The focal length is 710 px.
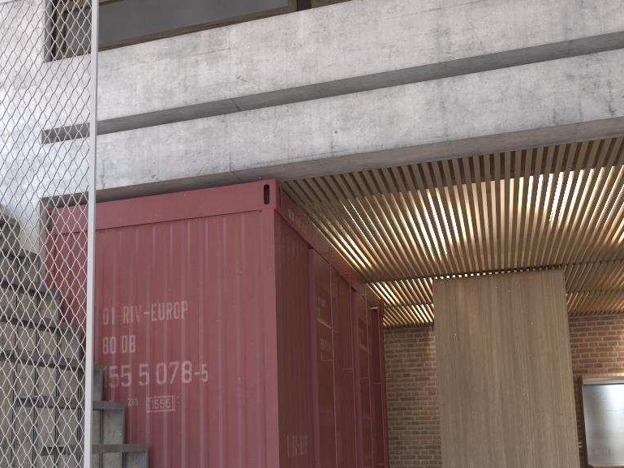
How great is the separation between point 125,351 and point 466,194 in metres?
3.35

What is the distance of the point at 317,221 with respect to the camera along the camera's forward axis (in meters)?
6.47

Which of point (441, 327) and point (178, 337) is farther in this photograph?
point (441, 327)

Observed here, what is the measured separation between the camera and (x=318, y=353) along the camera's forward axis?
5.94 m

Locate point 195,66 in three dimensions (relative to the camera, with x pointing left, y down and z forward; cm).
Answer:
(87, -124, 554)

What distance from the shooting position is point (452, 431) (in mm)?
8030

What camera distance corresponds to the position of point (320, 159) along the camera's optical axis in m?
5.08

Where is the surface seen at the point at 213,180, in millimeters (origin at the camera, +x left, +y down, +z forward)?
(738, -391, 5385)

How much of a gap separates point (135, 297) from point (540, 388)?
16.0 feet

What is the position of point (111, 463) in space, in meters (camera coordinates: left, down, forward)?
(1.43, 1.63, 4.87)

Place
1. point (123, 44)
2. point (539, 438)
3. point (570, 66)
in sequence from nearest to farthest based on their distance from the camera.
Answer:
point (570, 66) < point (123, 44) < point (539, 438)

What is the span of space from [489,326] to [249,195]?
415 cm

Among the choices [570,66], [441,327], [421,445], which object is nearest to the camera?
[570,66]

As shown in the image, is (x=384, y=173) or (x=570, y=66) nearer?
(x=570, y=66)

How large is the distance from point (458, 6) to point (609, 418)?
8083mm

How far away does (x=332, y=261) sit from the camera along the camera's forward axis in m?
6.90

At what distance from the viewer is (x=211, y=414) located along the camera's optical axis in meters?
4.89

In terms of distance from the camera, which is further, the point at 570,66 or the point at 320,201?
the point at 320,201

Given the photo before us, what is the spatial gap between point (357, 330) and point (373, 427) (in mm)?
1273

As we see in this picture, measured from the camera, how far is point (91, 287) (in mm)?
4131

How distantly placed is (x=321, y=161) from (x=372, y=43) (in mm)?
882

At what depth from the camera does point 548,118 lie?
4.73 m

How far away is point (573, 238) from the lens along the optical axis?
7243 mm
